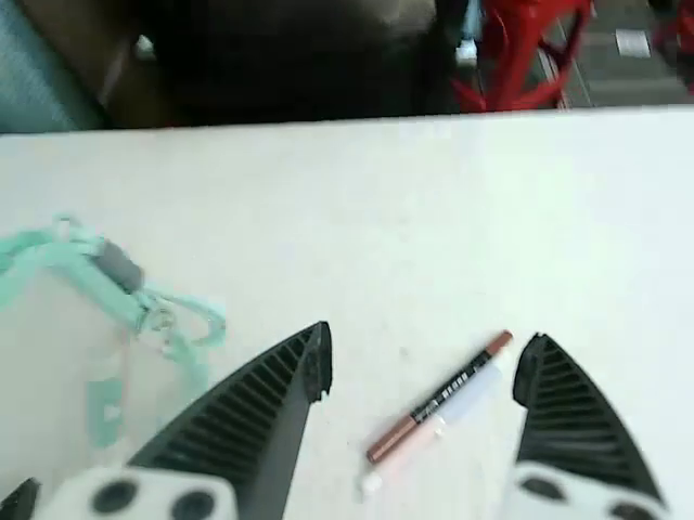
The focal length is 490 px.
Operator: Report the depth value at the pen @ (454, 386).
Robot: 37.9 cm
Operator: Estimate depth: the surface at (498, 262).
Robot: 44.1 cm
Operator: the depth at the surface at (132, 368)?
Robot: 41.1 cm
